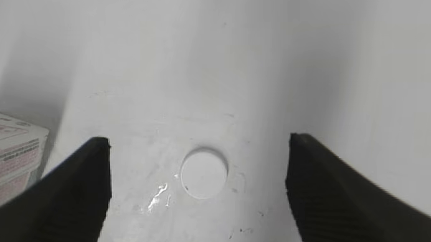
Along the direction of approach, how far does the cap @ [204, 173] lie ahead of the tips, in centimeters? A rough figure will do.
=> approximately 14 centimeters
